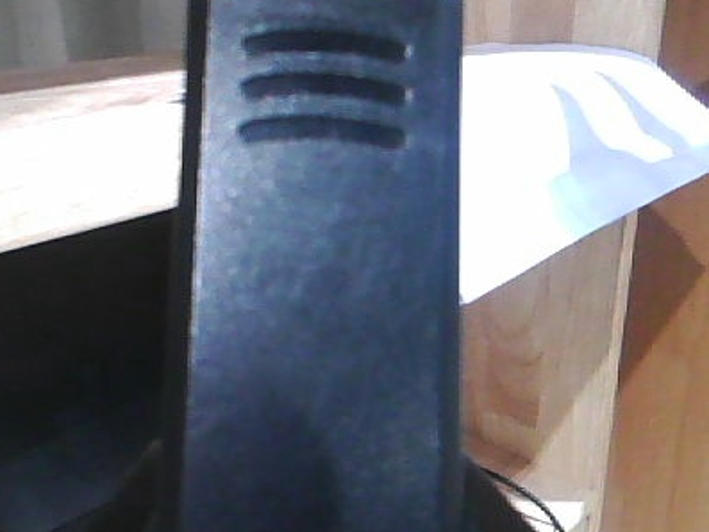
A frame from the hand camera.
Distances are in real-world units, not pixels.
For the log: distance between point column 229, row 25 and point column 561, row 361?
0.680 m
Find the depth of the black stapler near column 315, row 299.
0.090 m
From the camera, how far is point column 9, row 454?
0.570 m
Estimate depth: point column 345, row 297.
0.091 m
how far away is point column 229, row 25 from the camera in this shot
0.091 m
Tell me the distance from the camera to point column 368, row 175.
0.092 m
